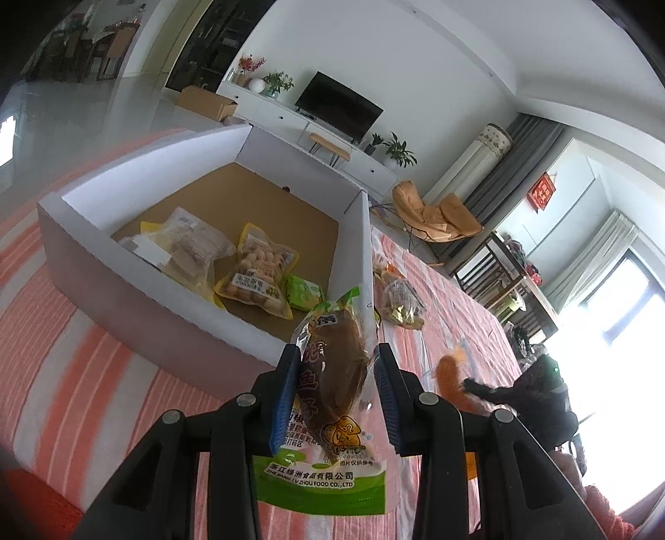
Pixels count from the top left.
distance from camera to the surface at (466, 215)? 91.3 inches or so.
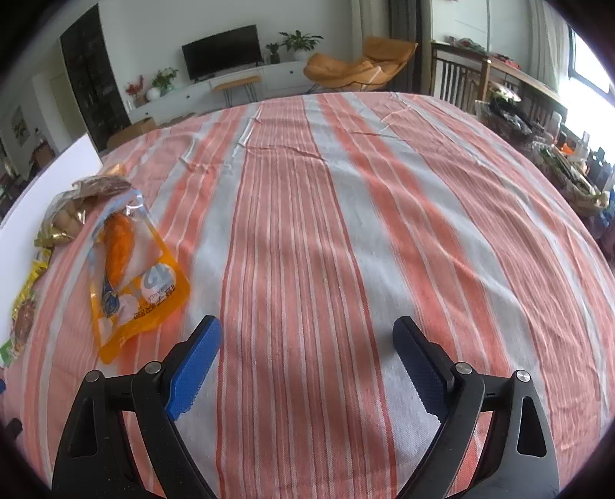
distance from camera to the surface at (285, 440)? 3.4 inches or so.
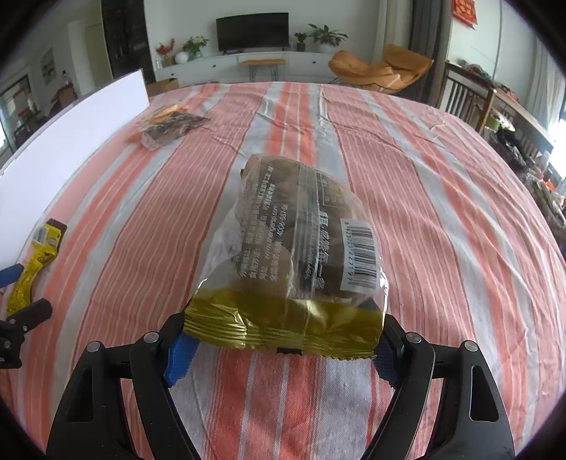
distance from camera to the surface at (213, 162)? 8.2 inches or so.
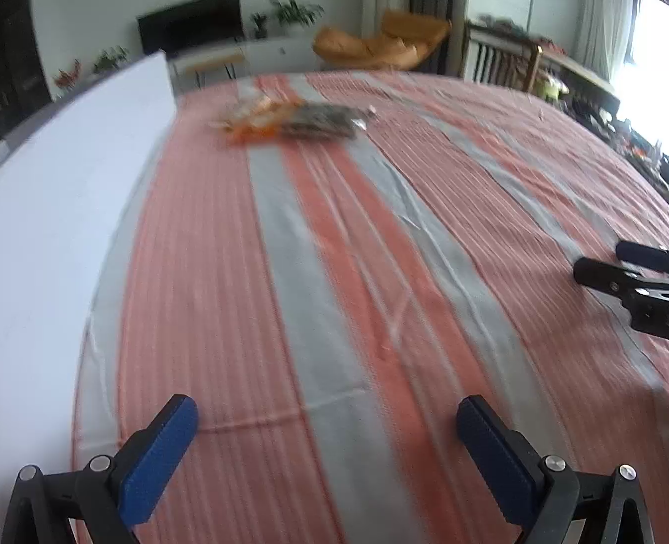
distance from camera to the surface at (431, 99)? 14.0 inches or so.
